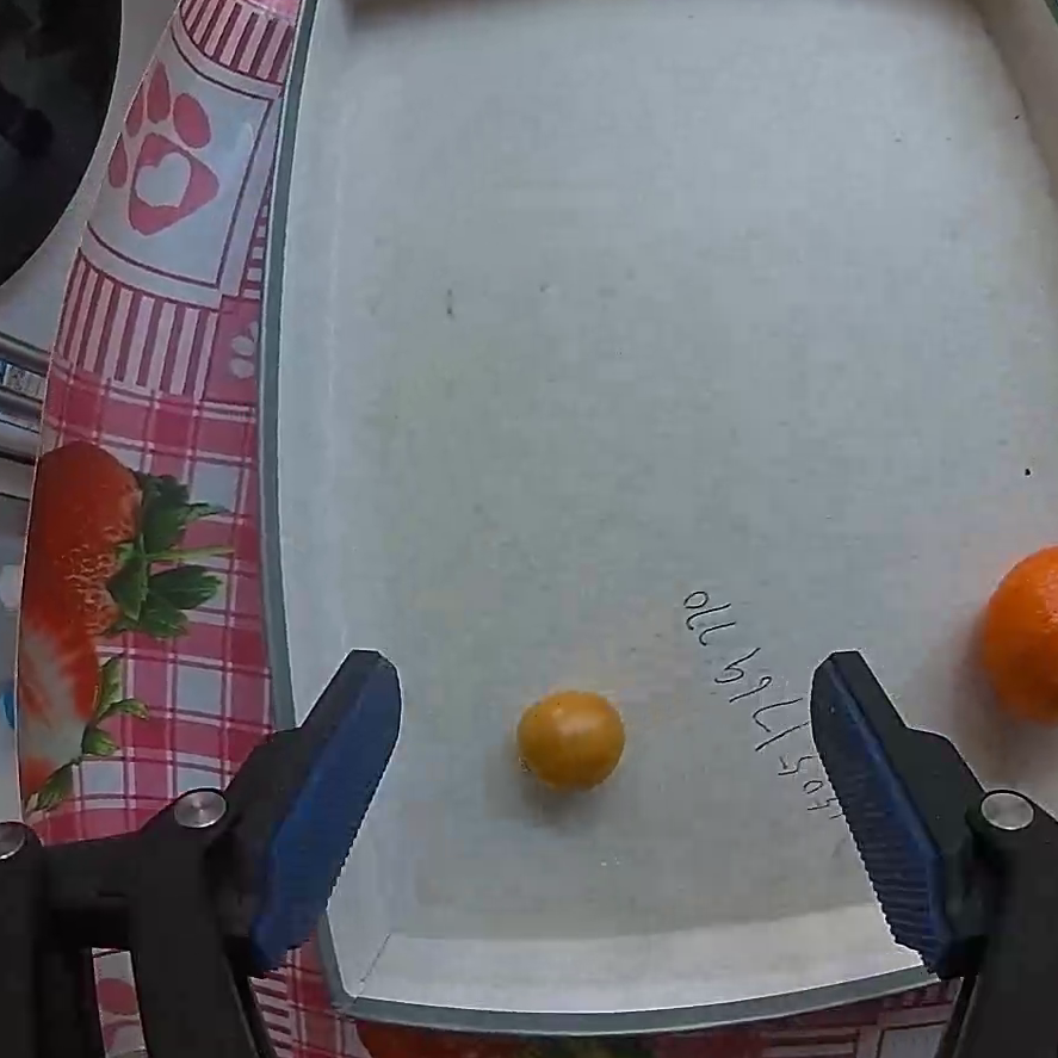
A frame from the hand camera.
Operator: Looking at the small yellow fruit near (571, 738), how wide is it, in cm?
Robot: 2.2 cm
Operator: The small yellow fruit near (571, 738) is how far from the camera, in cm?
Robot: 14.1 cm
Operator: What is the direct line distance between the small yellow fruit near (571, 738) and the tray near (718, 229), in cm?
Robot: 12.3 cm
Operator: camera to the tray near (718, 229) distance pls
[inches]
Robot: 6.8 in
